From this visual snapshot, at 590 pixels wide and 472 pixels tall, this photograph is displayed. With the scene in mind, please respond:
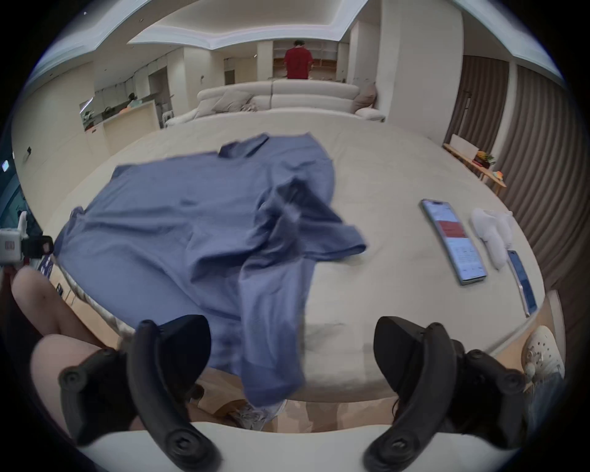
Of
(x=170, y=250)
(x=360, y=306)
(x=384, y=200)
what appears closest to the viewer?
(x=360, y=306)

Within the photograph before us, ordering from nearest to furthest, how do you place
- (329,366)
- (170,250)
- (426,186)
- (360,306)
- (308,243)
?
(329,366), (360,306), (308,243), (170,250), (426,186)

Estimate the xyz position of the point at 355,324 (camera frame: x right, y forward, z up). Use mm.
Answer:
(52, 133, -76)

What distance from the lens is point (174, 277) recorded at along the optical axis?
184mm

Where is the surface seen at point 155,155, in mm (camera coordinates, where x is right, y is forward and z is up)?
(-467, 416, 270)

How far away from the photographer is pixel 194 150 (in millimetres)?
391

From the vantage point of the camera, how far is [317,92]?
5.697 feet

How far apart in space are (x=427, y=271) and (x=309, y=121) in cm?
69.8

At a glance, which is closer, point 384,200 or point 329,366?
point 329,366

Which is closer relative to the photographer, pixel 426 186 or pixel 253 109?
pixel 426 186

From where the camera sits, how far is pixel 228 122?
2.109ft

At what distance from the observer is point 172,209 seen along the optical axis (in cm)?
26.2

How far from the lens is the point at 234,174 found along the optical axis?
0.980ft

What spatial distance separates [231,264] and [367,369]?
18.1cm

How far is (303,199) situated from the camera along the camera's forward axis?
0.24 meters

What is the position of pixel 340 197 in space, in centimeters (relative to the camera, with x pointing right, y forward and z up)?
(6.7, 24.8, 5.8)

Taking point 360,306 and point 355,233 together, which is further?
point 355,233

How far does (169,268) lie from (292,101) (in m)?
2.38

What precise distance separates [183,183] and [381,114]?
6.467ft

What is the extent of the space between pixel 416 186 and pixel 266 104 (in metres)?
2.35

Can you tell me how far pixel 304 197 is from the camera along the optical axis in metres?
0.24

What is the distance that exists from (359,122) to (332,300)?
888 mm

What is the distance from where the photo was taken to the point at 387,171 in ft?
1.05
